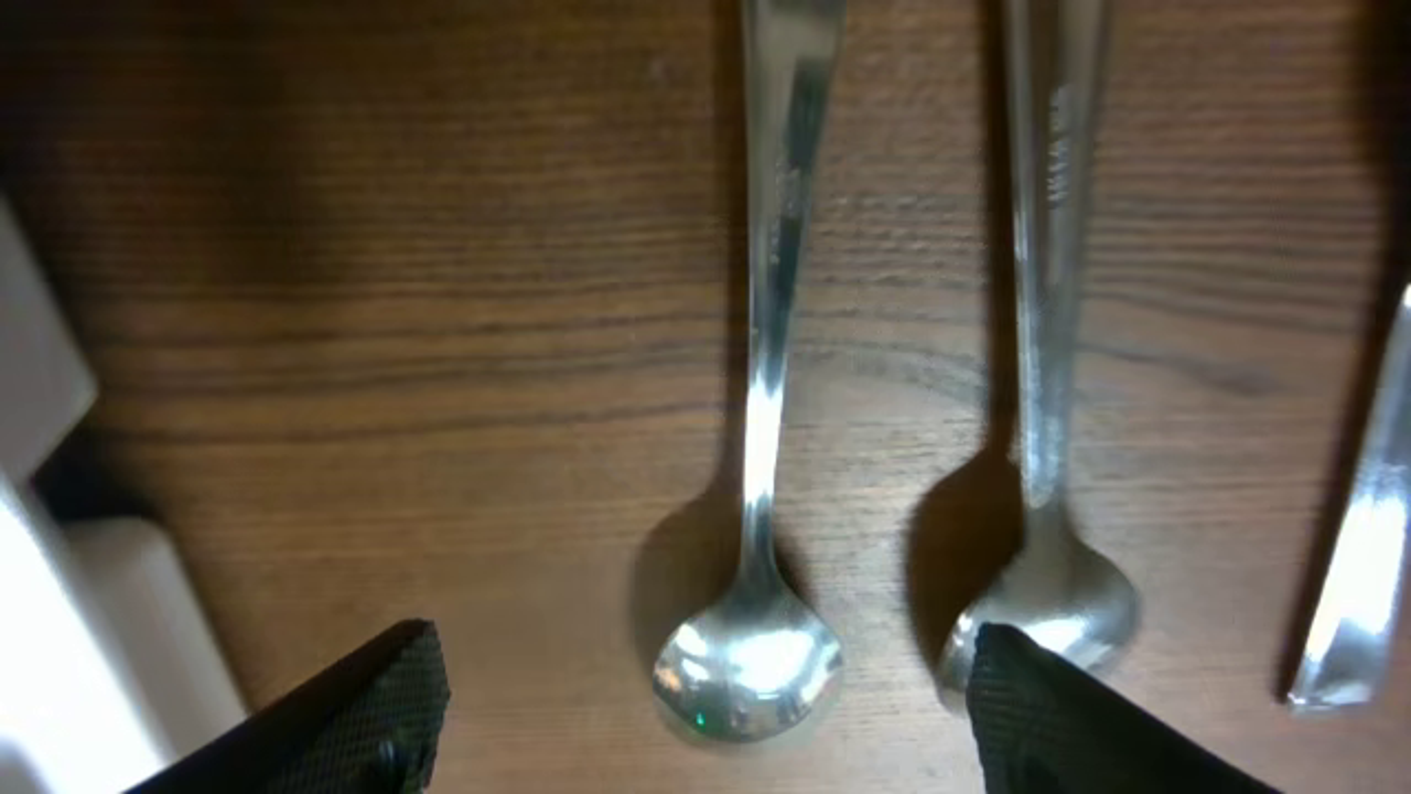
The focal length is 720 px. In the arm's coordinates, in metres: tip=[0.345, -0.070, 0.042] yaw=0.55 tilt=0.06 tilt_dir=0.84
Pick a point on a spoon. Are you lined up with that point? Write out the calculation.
Spoon: pixel (746, 669)
Going straight down, the gripper lands at: (684, 455)
Error right in the image ≈ 0.013 m
Error up in the image ≈ -0.053 m
Image right, in the arm's axes = (cos(yaw), sin(yaw)) = (cos(0.55), sin(0.55)) = (0.853, 0.523)
Image up, in the arm's axes = (-sin(yaw), cos(yaw)) = (-0.523, 0.853)
Move = error right · image right + error up · image up = 0.013 · (0.853, 0.523) + (-0.053) · (-0.523, 0.853) = (0.039, -0.038) m
Target = tip + move = (0.345, -0.070) + (0.039, -0.038) = (0.384, -0.108) m
Length of the move = √(0.039² + (-0.038)²) = 0.054 m
Lined up (within 0.02 m)? 0.054 ≥ 0.02, so no
